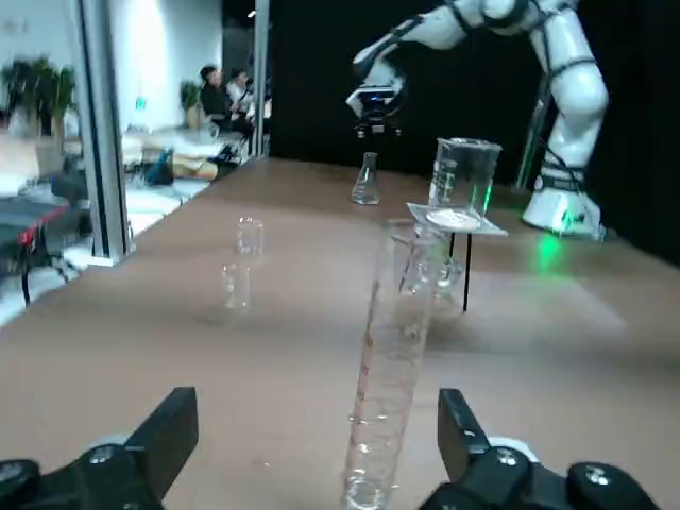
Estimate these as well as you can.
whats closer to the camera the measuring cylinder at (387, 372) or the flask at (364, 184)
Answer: the measuring cylinder
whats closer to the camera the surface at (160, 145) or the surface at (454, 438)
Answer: the surface at (454, 438)
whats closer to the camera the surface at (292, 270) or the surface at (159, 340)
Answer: the surface at (159, 340)
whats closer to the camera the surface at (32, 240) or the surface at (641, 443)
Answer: the surface at (641, 443)
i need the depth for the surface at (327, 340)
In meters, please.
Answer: 0.526 m
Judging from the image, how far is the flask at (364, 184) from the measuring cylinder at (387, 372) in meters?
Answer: 1.077 m
